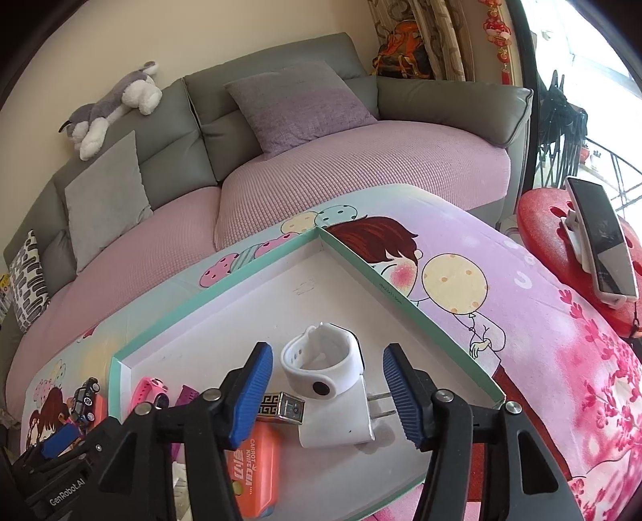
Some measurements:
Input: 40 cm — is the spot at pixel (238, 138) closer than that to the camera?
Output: No
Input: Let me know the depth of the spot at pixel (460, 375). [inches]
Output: Depth: 5.3 in.
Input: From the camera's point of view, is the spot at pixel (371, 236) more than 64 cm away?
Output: No
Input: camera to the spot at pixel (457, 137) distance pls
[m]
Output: That's 0.506 m.
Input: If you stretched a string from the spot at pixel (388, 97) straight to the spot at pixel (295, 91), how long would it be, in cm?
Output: The distance is about 40.1 cm.
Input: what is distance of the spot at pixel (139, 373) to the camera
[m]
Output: Approximately 0.209 m.
